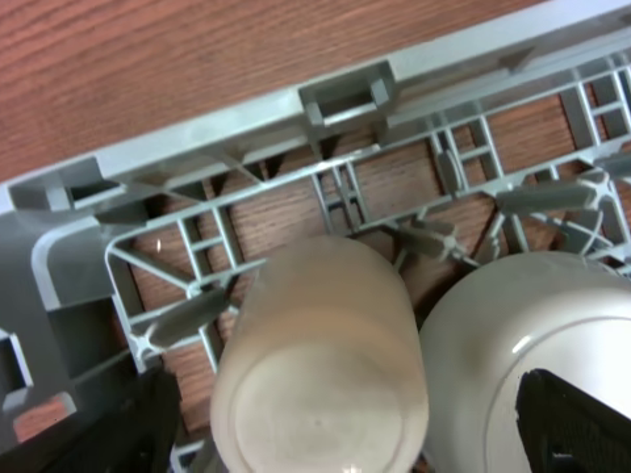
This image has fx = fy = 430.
Q1. Figure out whether the upturned white cup at (318, 368) or the upturned white bowl at (561, 343) is nearer the camera.
A1. The upturned white cup

Q2. Find the distance between point (289, 426) and the camera. Report lengths in inches. A rough figure will do.
A2. Around 4 inches

Q3. Hey, which is nearer the camera, the rack at (195, 197) or point (519, 404)?
A3. Point (519, 404)

Q4. Find the depth of point (502, 390). Report lengths in inches. A rough figure will do.
A4. Around 5 inches

Q5. How far does the camera sit from point (276, 111) in inches? A rough figure will do.
A5. Around 5 inches

Q6. Which sits in front relative to the camera, point (423, 276) or point (313, 393)?
A6. Point (313, 393)

Q7. What's the range from the camera to point (337, 398) in inches? A rough figure will do.
A7. Around 4 inches

